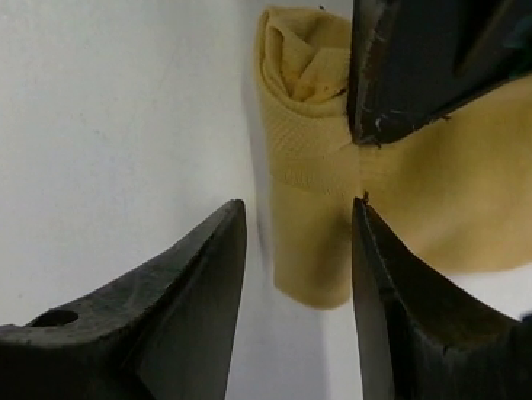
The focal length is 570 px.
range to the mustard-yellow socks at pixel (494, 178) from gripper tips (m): 0.06
